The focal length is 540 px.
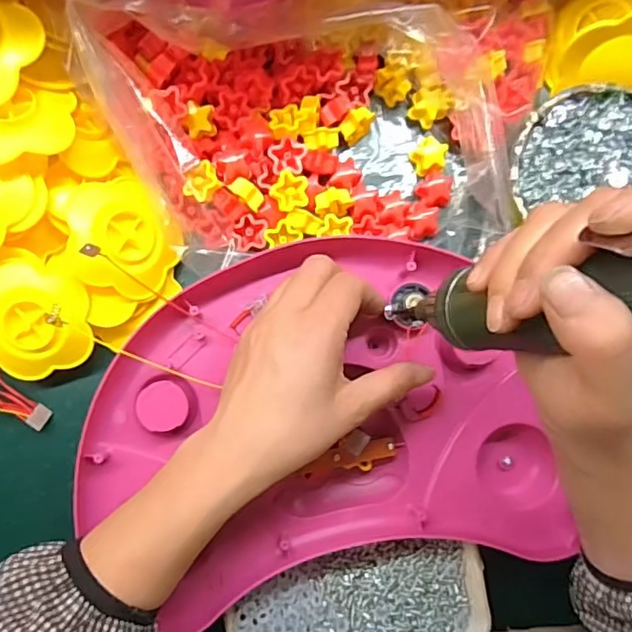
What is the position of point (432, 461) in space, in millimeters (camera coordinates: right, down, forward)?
(75, 99, 362)

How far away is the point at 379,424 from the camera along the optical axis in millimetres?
364

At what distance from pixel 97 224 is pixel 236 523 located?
21.7cm

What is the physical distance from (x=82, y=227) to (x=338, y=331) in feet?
0.594

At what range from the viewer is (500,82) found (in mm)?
401

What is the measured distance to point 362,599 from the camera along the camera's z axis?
1.183ft

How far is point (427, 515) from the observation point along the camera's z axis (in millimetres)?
353

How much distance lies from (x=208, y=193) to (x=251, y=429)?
175mm

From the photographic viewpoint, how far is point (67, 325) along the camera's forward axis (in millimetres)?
345

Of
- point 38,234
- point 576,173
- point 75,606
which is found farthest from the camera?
point 576,173

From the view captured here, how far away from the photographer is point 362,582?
36.3 centimetres

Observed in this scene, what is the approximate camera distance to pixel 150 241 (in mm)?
363

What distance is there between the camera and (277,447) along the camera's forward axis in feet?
0.911

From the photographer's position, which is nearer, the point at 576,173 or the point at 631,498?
the point at 631,498

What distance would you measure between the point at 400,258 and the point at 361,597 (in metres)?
0.233

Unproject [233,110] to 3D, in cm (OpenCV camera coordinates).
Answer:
(-6.0, -13.9, 38.4)

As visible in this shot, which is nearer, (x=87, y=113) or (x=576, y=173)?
(x=87, y=113)

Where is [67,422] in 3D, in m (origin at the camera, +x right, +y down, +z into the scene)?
(-0.183, 0.078, 0.371)

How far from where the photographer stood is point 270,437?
0.277 meters

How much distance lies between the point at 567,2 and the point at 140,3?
289 mm

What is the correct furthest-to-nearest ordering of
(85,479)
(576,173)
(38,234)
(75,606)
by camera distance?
(576,173) > (38,234) > (85,479) > (75,606)

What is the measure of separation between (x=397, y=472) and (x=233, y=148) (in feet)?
0.819

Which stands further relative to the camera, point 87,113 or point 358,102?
point 358,102
